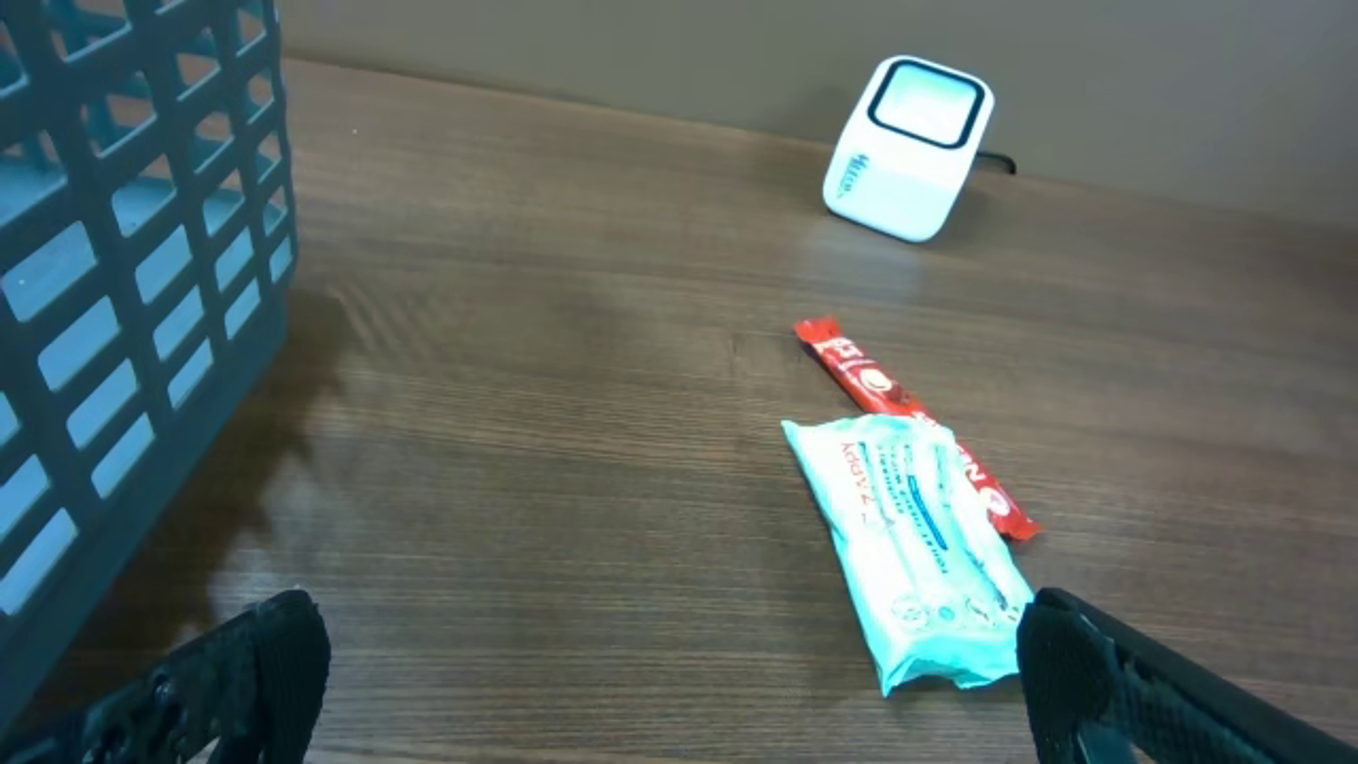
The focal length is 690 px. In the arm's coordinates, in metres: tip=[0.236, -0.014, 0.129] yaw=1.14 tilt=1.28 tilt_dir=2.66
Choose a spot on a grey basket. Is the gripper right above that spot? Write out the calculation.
Grey basket: at (149, 221)
Going straight down, the gripper lands: below the image
Gap right in the image: about -0.145 m
Gap up in the image: about 0.123 m
Image right, in the arm's axes = (cos(yaw), sin(yaw)) = (cos(1.14), sin(1.14)) = (0.418, 0.909)
Image up, in the arm's axes = (-sin(yaw), cos(yaw)) = (-0.909, 0.418)
Move = gap right * image right + gap up * image up = -0.145 * (0.418, 0.909) + 0.123 * (-0.909, 0.418) = (-0.172, -0.080) m
New position = tip + move = (0.236, -0.014) + (-0.172, -0.080) = (0.064, -0.094) m
Length of the move = sqrt((-0.172)^2 + (-0.080)^2) = 0.190 m
Lined up (within 0.02 m)? 0.190 >= 0.02, so no
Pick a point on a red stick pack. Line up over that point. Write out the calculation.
Red stick pack: at (879, 393)
Going straight down, the gripper lands: below the image
Gap right in the image: about 0.126 m
Gap up in the image: about 0.207 m
Image right, in the arm's axes = (cos(yaw), sin(yaw)) = (cos(1.14), sin(1.14)) = (0.418, 0.909)
Image up, in the arm's axes = (-sin(yaw), cos(yaw)) = (-0.909, 0.418)
Move = gap right * image right + gap up * image up = 0.126 * (0.418, 0.909) + 0.207 * (-0.909, 0.418) = (-0.135, 0.201) m
New position = tip + move = (0.236, -0.014) + (-0.135, 0.201) = (0.101, 0.187) m
Length of the move = sqrt((-0.135)^2 + 0.201^2) = 0.242 m
Lined up before moving (within 0.02 m)? 0.242 >= 0.02, so no
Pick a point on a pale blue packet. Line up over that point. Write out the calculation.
Pale blue packet: at (941, 593)
Going straight down, the gripper lands: below the image
Gap right in the image: about 0.119 m
Gap up in the image: about 0.086 m
Image right, in the arm's axes = (cos(yaw), sin(yaw)) = (cos(1.14), sin(1.14)) = (0.418, 0.909)
Image up, in the arm's axes = (-sin(yaw), cos(yaw)) = (-0.909, 0.418)
Move = gap right * image right + gap up * image up = 0.119 * (0.418, 0.909) + 0.086 * (-0.909, 0.418) = (-0.028, 0.144) m
New position = tip + move = (0.236, -0.014) + (-0.028, 0.144) = (0.208, 0.130) m
Length of the move = sqrt((-0.028)^2 + 0.144^2) = 0.147 m
Lined up before moving (within 0.02 m)? 0.147 >= 0.02, so no
